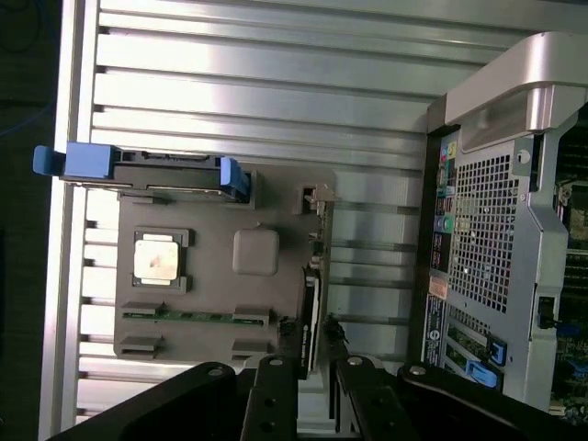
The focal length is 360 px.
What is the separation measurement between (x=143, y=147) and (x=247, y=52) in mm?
146

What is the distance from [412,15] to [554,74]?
21.0cm

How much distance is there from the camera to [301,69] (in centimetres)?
37.6

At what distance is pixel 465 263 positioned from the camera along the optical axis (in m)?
0.303

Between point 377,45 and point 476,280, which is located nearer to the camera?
point 476,280

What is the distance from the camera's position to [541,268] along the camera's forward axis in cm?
21.7

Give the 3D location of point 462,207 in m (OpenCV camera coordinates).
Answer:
(0.148, -0.015, 0.315)

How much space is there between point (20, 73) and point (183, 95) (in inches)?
51.21

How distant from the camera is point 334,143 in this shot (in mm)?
379

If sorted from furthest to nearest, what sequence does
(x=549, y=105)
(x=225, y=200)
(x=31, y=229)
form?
(x=31, y=229)
(x=225, y=200)
(x=549, y=105)

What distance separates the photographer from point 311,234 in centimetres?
33.8

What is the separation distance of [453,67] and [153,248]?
14.19 inches

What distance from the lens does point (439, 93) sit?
0.379m

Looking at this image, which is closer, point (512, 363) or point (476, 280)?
point (512, 363)

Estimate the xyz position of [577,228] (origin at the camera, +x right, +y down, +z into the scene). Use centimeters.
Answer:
(29.3, 0.4, 36.8)

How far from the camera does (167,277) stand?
14.01 inches

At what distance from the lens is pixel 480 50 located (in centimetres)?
37.8

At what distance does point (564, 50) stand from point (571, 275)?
0.255m

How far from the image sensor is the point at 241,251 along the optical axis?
0.233 metres

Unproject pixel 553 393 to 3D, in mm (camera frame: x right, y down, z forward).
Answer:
(272, 177, 374)

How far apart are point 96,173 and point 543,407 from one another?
0.307m

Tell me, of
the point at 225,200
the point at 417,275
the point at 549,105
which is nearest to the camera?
the point at 549,105

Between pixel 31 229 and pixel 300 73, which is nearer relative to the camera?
pixel 300 73
